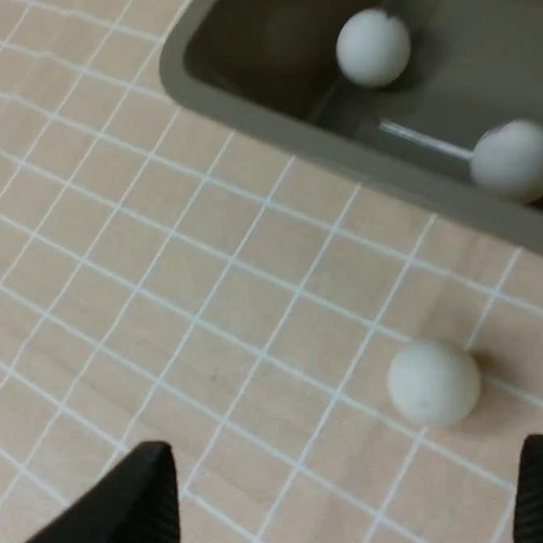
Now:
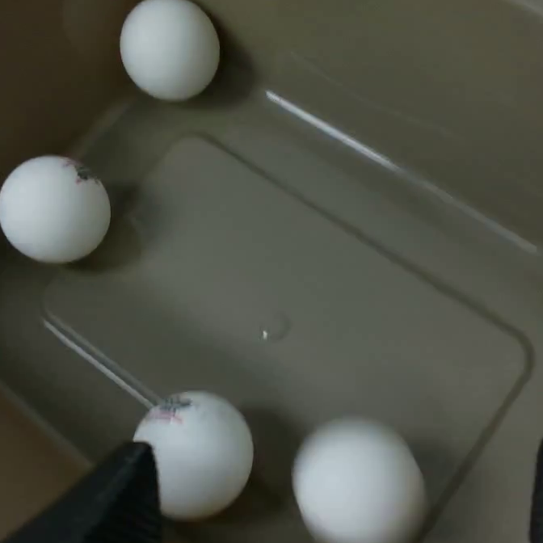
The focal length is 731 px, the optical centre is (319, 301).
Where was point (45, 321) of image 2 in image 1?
[381, 123]
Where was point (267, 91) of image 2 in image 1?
out of view
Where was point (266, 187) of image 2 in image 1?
[521, 2]
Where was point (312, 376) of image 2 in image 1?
out of view
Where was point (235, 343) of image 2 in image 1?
[521, 107]
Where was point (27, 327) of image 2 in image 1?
[366, 133]
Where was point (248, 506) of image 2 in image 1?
out of view
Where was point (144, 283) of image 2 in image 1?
[443, 86]
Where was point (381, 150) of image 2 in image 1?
out of view
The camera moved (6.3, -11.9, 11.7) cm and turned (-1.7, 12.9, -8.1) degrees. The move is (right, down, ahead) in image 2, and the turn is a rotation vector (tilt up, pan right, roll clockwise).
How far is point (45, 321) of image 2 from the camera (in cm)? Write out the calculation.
In image 1: (381, 123)
Lens distortion: small
With the camera's turn undone = (381, 123) rotated by (1.7, -12.9, 8.1) degrees = (242, 98)
Disparity in y = 98 − 321 = -223 px
Pixels from centre = 98 − 301 = -203 px
Depth = (focal length × move down − pixels from centre × move ahead) ÷ disparity = (731 × (-11.9) − (-203) × 11.7) ÷ (-223) = (-8698.9 − (-2375.1)) ÷ (-223) = -6323.8 ÷ (-223) = 28.4 cm
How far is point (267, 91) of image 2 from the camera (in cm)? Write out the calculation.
In image 1: out of view, so can't triangulate
Estimated depth ≈ 31.7 cm
